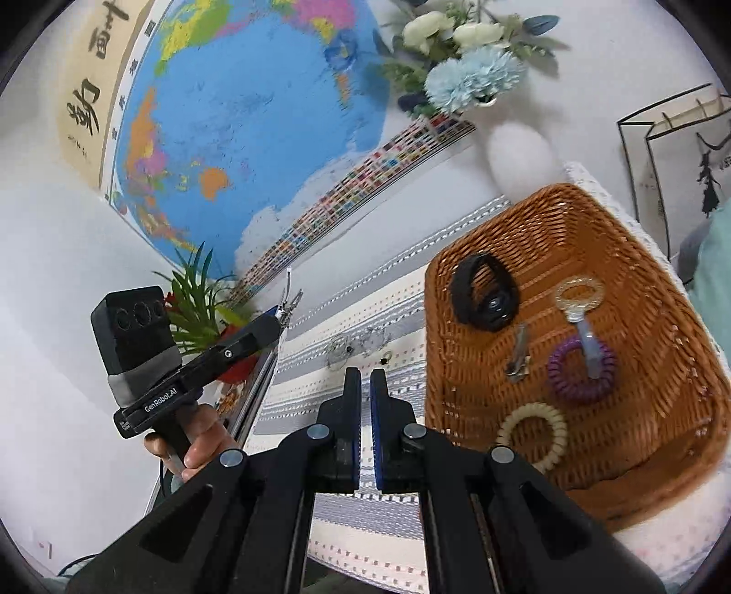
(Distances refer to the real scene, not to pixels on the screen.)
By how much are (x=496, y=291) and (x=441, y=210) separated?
0.234m

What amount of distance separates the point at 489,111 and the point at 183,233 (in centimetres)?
71.9

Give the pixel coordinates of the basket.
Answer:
[649,438]

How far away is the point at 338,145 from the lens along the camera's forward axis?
395mm

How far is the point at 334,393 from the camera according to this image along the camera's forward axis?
1.323 feet

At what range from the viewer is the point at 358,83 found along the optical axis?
312 millimetres

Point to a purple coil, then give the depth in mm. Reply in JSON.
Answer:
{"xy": [580, 369], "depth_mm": 148}

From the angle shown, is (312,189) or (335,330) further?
(335,330)

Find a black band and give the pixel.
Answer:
(484, 297)

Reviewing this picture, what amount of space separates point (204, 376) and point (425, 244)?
0.393 meters

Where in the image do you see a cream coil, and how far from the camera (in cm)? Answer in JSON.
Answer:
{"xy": [532, 436], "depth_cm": 15.3}

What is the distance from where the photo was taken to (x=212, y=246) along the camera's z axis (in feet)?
2.062

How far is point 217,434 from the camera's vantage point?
199 millimetres

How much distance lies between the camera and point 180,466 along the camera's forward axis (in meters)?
0.176

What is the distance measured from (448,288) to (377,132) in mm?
265

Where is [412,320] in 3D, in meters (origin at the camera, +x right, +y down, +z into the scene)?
(0.066, 0.023, 0.381)

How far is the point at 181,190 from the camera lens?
51.0 centimetres

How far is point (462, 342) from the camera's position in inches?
9.31

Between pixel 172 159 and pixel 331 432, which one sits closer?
pixel 331 432

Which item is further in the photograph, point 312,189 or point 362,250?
point 362,250

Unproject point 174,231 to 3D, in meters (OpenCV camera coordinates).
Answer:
(-0.510, -0.195, 0.614)

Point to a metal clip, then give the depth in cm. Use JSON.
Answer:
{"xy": [518, 352], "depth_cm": 20.0}
